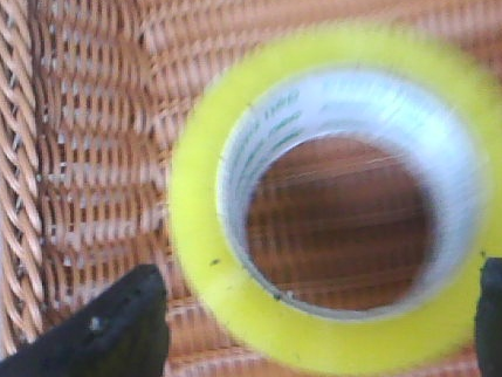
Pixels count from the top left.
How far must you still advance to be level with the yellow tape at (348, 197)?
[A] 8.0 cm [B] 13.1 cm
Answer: B
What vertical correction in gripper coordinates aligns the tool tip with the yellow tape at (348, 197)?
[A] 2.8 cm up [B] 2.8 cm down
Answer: B
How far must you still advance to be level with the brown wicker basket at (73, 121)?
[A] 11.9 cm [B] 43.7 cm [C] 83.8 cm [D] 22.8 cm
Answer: A
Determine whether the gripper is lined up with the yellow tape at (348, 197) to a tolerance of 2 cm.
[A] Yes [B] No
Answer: B
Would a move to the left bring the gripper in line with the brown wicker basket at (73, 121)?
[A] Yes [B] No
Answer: A
